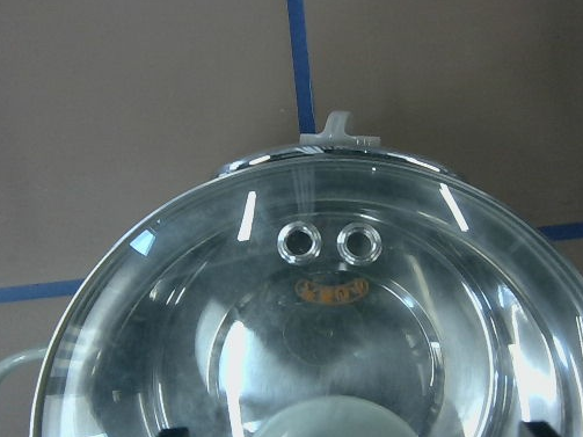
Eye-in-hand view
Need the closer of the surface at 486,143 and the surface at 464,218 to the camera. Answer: The surface at 464,218, by the look of it.
